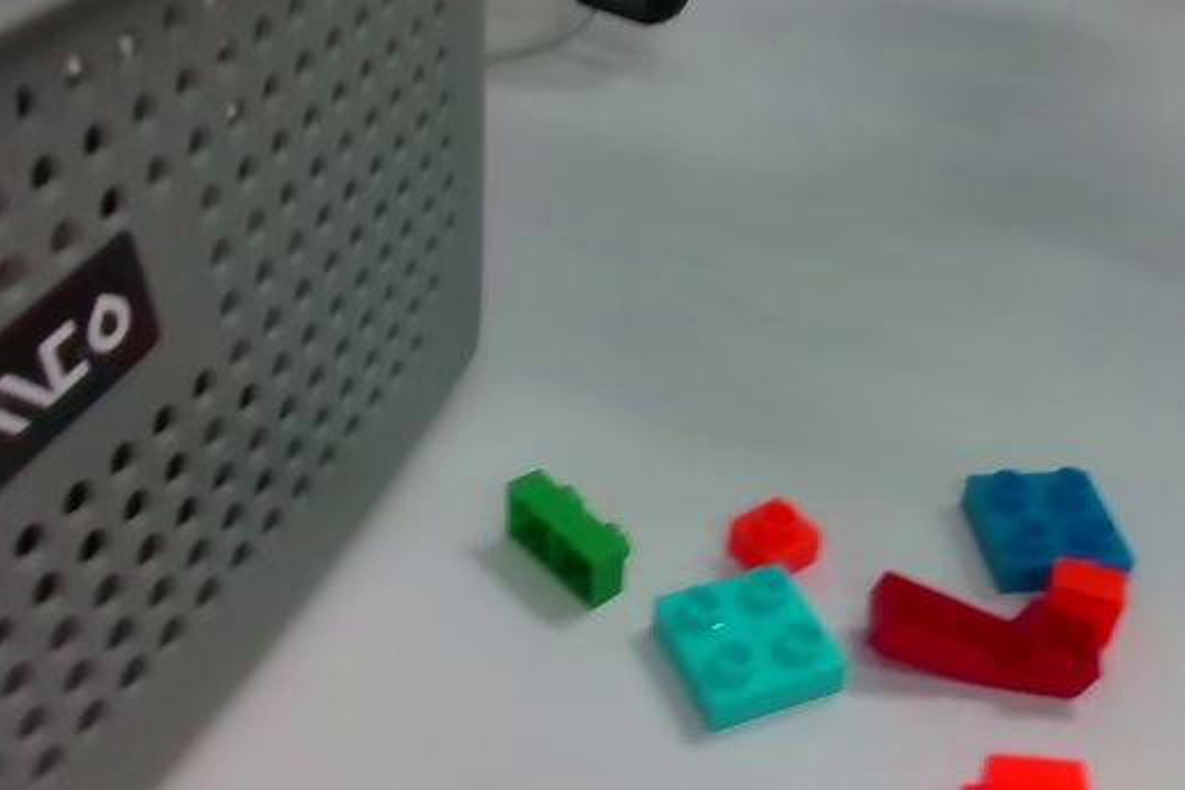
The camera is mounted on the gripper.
From the viewpoint of this photo, the green block near x=583, y=550 is 30.6 cm away.
The estimated length of the green block near x=583, y=550 is 3.4 cm.
